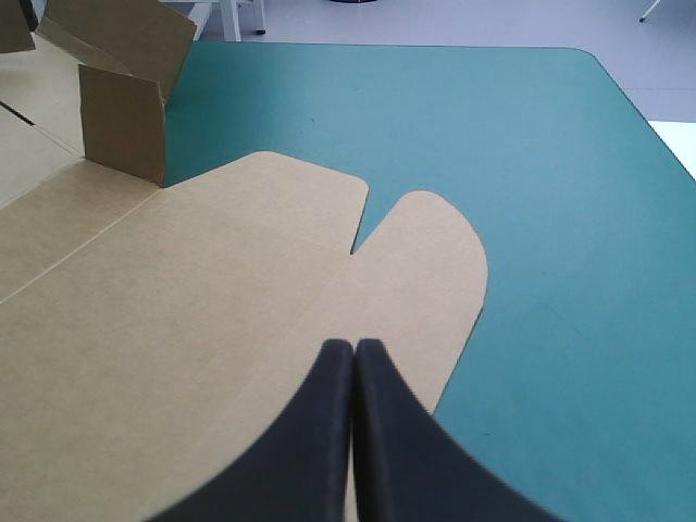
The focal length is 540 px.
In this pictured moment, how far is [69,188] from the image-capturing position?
0.439m

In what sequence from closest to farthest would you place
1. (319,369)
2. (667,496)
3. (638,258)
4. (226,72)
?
(319,369) → (667,496) → (638,258) → (226,72)

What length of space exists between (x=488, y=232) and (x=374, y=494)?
0.375 metres

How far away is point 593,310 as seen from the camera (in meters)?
0.365

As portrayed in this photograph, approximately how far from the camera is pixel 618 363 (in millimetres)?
333

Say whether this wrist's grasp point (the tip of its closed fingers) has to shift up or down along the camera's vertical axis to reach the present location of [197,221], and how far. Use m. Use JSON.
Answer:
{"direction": "up", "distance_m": 0.043}

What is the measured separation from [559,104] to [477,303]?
0.335 m

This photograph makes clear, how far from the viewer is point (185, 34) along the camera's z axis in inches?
20.77

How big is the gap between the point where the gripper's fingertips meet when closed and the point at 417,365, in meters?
0.211

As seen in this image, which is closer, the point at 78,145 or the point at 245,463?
the point at 245,463

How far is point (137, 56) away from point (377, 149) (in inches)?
10.19

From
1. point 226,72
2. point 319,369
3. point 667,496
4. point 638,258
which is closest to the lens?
point 319,369

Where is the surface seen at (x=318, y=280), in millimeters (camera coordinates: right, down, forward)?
(-20, 31, 376)

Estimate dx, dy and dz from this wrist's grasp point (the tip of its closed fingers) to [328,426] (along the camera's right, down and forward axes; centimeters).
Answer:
(-0.4, -0.3, -4.0)

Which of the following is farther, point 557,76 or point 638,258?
point 557,76

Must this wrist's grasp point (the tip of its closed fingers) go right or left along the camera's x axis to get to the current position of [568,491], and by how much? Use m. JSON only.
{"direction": "right", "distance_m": 0.109}

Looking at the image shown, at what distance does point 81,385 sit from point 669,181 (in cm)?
49.2

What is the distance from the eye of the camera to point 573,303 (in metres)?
0.370

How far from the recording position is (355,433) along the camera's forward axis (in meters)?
0.103

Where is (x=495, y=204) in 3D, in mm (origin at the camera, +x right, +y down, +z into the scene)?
(125, -26, 454)

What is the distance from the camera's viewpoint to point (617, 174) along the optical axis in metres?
0.493

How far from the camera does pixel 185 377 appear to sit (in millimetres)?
309

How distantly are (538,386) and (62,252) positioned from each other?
329mm

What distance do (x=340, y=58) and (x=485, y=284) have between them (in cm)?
41.6

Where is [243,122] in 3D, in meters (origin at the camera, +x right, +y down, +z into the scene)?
(-0.106, -0.116, 0.550)

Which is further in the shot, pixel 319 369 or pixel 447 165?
pixel 447 165

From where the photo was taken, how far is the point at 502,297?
1.222ft
